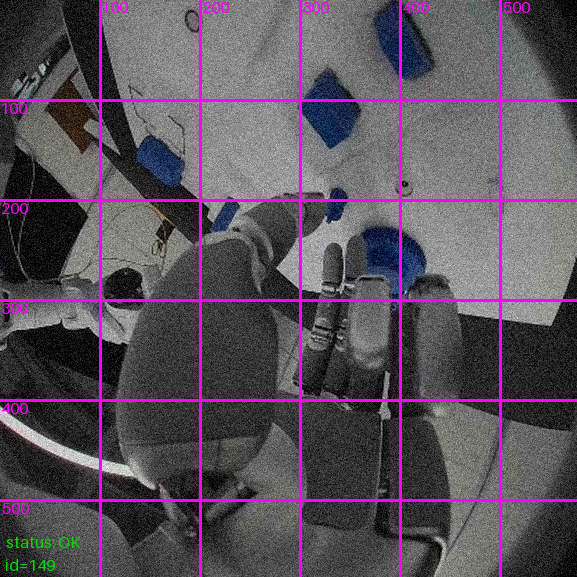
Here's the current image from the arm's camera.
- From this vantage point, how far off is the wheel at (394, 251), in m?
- 0.118m from the camera.
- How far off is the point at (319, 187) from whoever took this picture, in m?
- That's 0.127m.
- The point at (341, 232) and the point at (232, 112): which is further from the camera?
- Farther: the point at (341, 232)
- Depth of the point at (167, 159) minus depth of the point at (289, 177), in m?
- The point at (167, 159) sits 0.041m further back.
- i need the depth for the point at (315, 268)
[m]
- It's 0.249m away.
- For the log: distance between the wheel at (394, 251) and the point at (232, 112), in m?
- About 0.137m, straight-line.
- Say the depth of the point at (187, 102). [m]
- About 0.107m.
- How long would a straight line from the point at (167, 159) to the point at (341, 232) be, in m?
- roughly 0.209m
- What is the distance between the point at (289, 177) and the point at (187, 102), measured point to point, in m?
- About 0.098m, straight-line.
